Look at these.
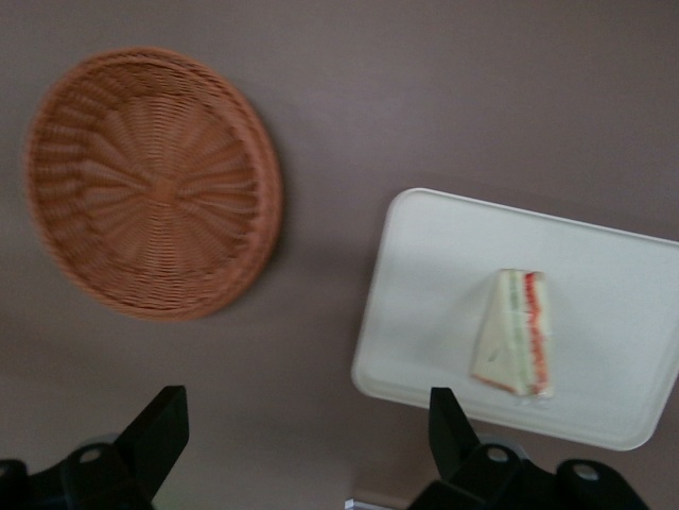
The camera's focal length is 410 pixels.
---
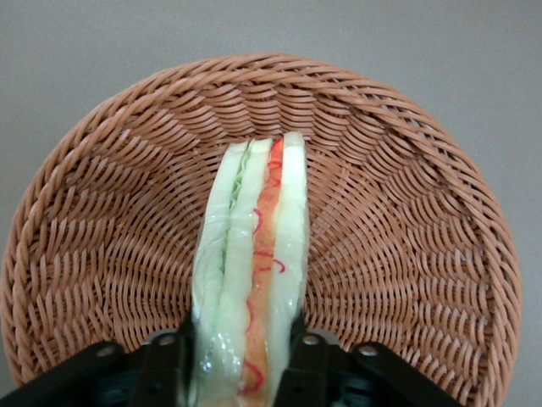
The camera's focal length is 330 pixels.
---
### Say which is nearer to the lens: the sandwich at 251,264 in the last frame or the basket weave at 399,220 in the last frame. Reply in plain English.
It's the sandwich.

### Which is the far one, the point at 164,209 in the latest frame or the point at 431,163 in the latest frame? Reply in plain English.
That's the point at 164,209 in the latest frame.

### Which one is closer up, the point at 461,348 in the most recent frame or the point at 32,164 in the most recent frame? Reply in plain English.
The point at 461,348 in the most recent frame is the nearer one.

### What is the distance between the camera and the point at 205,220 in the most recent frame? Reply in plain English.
I'd estimate 152 mm.

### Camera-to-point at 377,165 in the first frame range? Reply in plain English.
Close to 473 mm.

